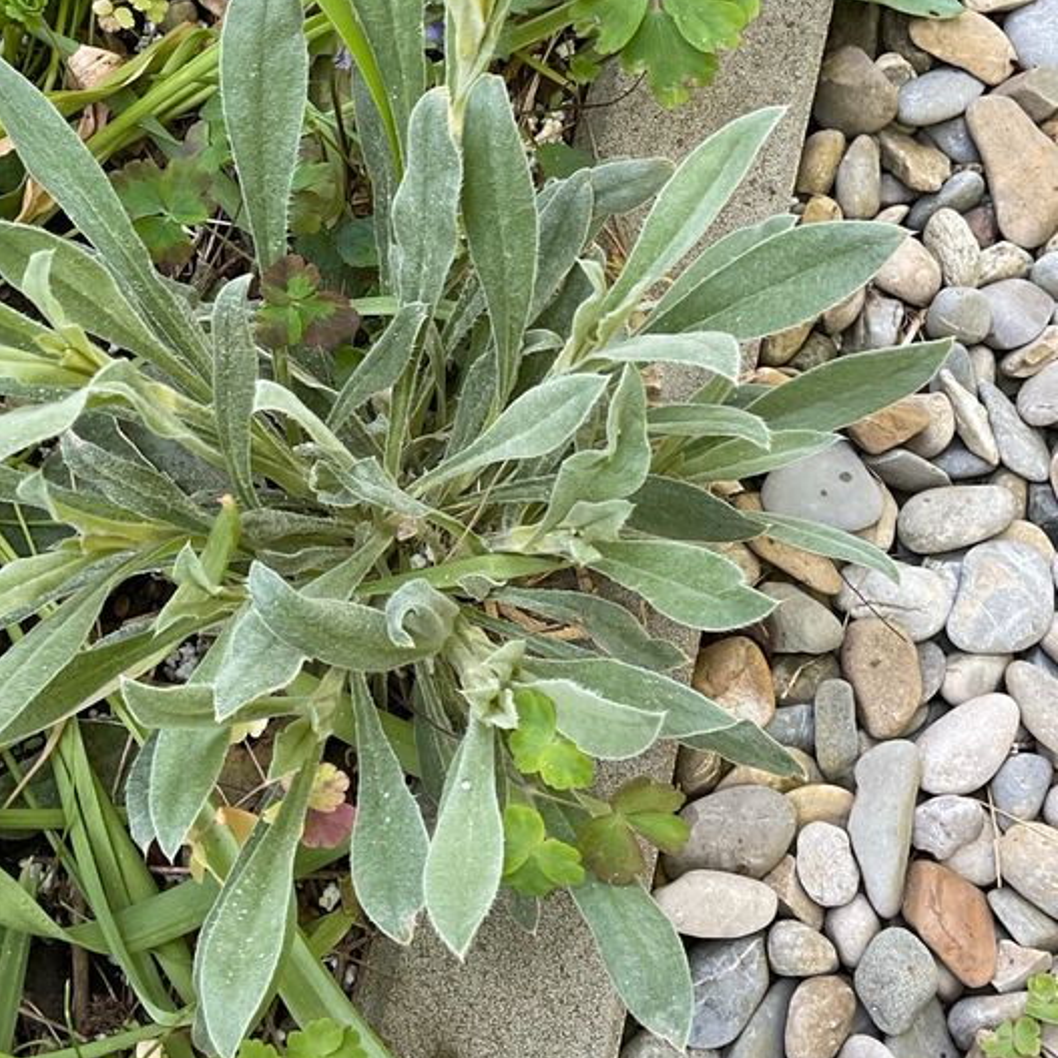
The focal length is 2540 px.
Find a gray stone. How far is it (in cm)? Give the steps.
Pixel: (884, 822)
Endpoints: (878, 914), (890, 743)
Apparent size = √((890 − 878)² + (914 − 743)²) = 171 px
Physical size ≈ 5.0 cm
Depth = focal length × physical size ÷ apparent size = 2540 × 5.0 ÷ 171 = 74.3 cm
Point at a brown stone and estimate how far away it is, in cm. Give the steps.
Pixel: (952, 922)
Endpoints: (916, 862), (988, 982)
Apparent size = √((988 − 916)² + (982 − 862)²) = 140 px
Physical size ≈ 4.1 cm
Depth = focal length × physical size ÷ apparent size = 2540 × 4.1 ÷ 140 = 74.4 cm
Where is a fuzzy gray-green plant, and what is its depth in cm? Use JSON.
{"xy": [392, 448], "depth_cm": 66.3}
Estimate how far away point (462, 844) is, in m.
0.576
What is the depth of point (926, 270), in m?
0.804
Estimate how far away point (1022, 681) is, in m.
0.757
